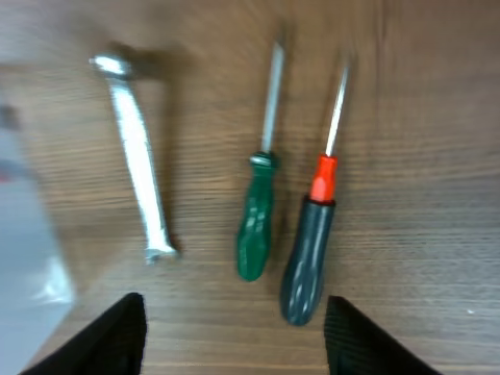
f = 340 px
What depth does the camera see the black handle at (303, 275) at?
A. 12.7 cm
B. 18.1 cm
B. 18.1 cm

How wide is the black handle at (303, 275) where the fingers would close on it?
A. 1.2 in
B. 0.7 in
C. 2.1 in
B. 0.7 in

